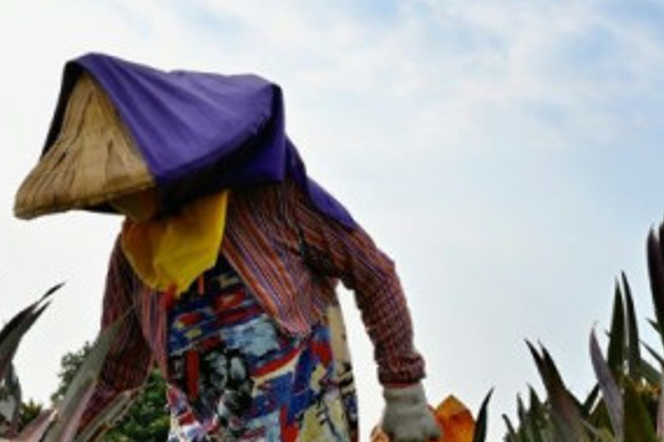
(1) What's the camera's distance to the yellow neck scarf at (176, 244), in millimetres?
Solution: 3979 millimetres
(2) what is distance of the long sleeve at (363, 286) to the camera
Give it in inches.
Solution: 167.1 inches
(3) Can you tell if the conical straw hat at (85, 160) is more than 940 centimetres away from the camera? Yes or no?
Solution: No
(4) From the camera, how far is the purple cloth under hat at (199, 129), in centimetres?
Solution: 388.3 centimetres
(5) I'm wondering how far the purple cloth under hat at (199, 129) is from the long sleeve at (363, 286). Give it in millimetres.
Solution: 532 millimetres
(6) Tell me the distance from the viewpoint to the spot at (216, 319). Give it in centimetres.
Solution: 406.5 centimetres
